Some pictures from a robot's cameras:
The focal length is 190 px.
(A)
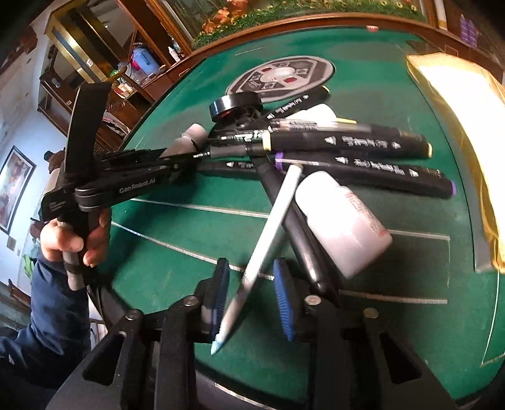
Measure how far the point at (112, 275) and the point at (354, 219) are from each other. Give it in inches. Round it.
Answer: 11
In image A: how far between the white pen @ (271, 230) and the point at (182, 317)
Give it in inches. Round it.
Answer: 3
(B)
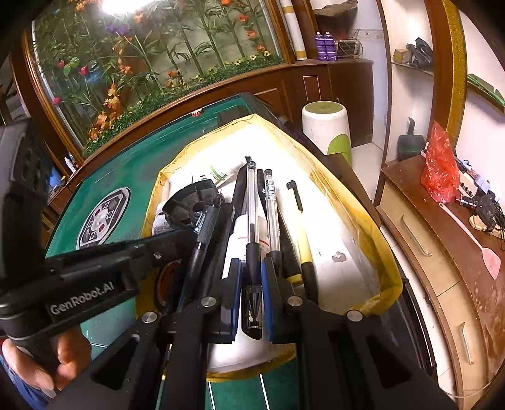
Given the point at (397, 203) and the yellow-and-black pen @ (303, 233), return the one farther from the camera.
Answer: point at (397, 203)
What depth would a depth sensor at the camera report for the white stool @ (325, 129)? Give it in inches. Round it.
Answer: 37
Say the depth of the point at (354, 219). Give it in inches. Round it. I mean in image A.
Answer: 4
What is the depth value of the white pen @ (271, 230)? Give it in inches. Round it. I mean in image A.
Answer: 5
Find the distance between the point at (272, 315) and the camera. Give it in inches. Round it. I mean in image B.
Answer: 3
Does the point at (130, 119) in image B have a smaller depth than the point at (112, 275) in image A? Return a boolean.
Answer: false
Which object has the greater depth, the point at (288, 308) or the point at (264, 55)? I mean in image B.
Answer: point at (264, 55)
